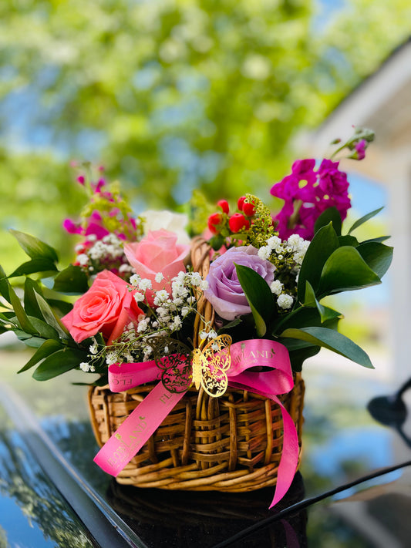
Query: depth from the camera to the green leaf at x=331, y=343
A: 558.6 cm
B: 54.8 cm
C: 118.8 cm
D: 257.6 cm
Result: B
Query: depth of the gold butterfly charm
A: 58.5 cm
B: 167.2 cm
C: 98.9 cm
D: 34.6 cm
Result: A
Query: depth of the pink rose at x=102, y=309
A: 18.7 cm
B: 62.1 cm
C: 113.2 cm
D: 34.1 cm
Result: B
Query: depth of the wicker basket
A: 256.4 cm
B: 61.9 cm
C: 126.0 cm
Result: B
